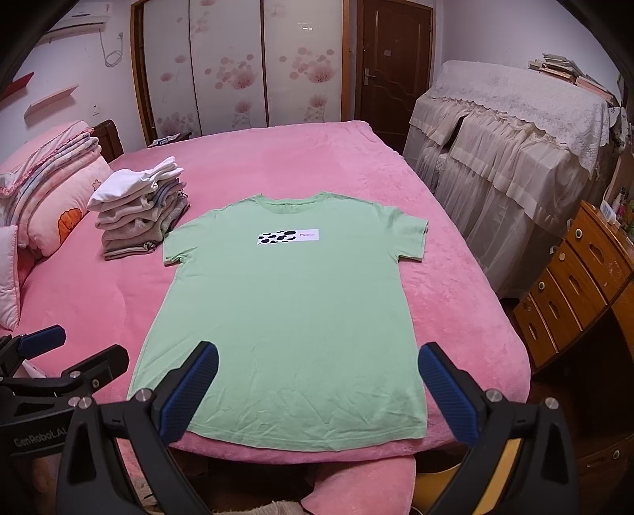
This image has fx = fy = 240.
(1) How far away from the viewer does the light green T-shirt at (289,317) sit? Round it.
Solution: 38 cm.
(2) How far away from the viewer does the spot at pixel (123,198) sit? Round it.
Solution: 44 cm.
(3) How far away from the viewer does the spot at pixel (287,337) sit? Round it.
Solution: 36 cm.
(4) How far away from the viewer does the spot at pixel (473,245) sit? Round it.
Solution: 102 cm.
